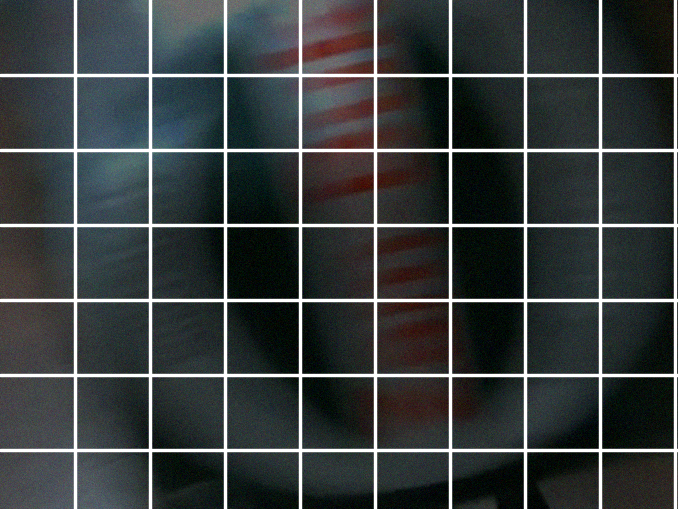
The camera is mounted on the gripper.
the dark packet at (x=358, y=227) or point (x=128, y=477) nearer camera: dark packet at (x=358, y=227)
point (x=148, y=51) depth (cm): 7.5
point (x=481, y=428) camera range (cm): 7.5
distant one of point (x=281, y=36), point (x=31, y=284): point (x=31, y=284)
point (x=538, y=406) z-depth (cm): 7.5
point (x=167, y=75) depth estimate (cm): 7.5
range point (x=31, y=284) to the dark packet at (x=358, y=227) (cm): 4.9
